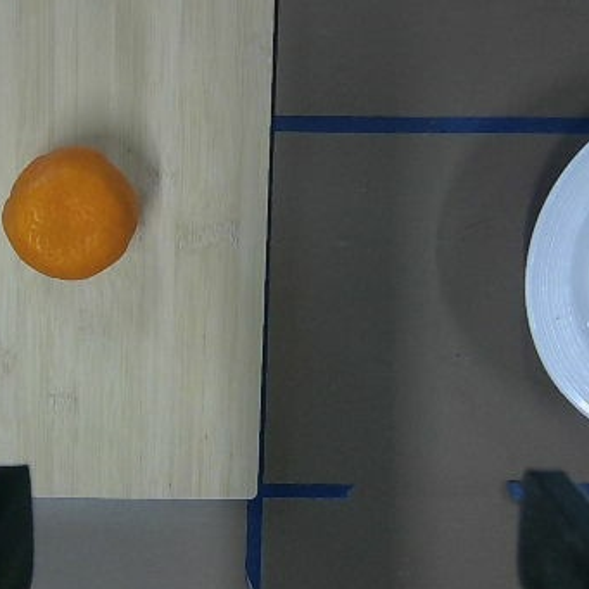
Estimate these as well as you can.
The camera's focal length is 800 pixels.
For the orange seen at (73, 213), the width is 7.2 cm.
